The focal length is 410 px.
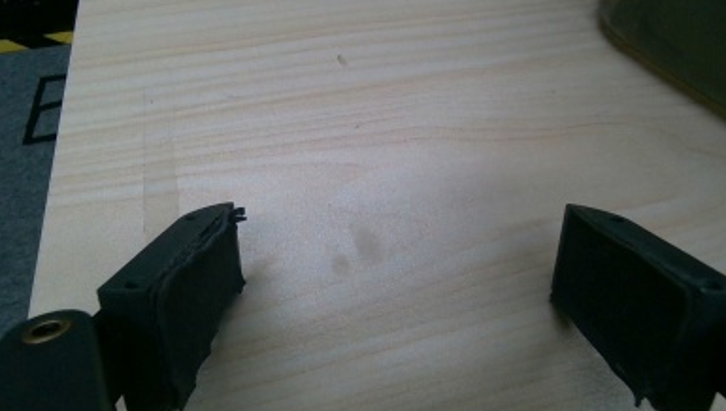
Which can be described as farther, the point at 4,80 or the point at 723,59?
the point at 4,80

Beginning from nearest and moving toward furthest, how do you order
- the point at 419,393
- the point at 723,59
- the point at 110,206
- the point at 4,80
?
the point at 419,393
the point at 110,206
the point at 723,59
the point at 4,80

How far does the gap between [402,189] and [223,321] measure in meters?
0.058

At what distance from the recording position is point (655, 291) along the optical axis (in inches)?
2.50

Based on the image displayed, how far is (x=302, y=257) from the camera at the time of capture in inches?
4.17

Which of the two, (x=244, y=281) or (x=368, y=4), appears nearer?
(x=244, y=281)

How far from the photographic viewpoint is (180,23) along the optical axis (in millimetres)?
150

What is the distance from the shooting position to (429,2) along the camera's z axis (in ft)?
0.510

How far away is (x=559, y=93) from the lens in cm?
13.4

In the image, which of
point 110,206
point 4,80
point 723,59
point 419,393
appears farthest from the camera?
point 4,80

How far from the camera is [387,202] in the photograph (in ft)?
0.373

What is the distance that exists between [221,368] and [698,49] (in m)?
0.180

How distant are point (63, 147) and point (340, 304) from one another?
0.320ft

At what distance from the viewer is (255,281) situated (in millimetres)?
103

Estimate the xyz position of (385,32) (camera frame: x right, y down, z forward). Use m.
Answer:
(0.008, -0.062, 0.147)

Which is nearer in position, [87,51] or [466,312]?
[466,312]

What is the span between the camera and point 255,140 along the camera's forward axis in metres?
0.124

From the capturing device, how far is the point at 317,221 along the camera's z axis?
11.1cm

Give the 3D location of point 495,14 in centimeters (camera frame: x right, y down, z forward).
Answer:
(4.9, -7.1, 15.3)

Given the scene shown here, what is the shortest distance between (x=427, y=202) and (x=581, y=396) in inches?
2.29

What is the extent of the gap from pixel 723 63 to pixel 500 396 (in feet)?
0.445

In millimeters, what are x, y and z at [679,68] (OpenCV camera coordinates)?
(107, -46, 138)

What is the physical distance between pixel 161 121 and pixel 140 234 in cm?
3.9
